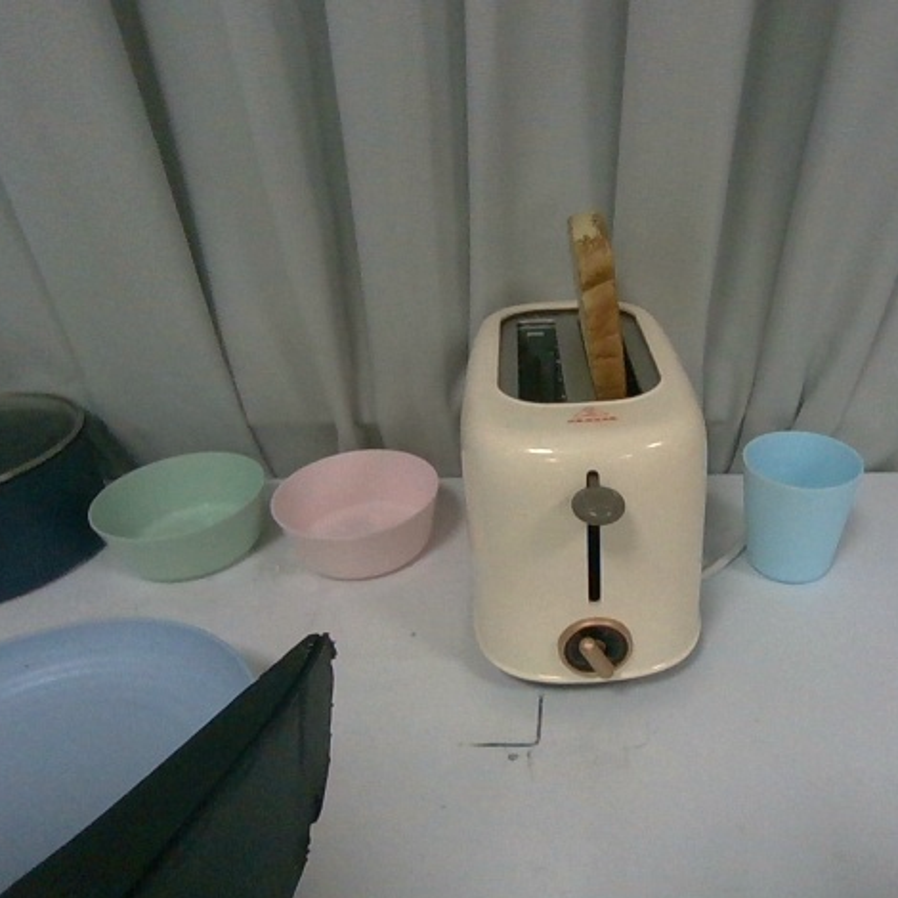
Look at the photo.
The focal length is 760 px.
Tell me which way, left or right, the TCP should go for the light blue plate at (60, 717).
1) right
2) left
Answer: 2)
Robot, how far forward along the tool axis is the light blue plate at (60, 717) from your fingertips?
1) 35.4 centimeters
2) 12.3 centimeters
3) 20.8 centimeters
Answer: 3)
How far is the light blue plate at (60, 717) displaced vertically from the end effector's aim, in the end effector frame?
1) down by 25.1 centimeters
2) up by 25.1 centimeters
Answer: 1)
